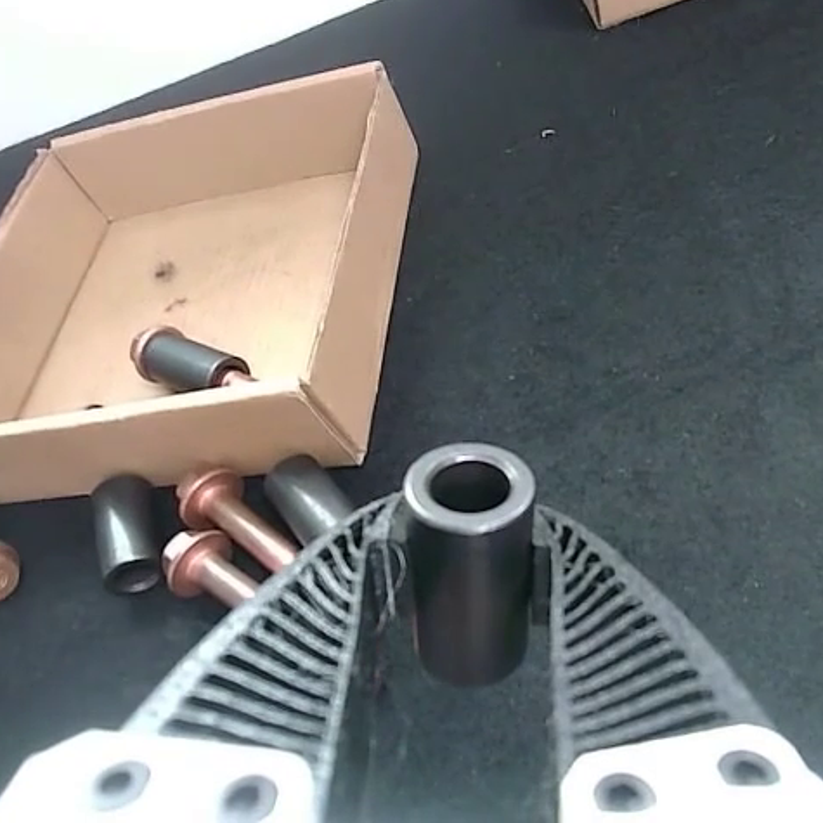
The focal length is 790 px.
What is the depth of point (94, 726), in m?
0.219
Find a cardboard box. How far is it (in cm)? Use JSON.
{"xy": [238, 220], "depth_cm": 33.1}
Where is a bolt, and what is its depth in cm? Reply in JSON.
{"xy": [196, 555], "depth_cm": 22.0}
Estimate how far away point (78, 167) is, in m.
0.332
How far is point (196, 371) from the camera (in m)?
0.254
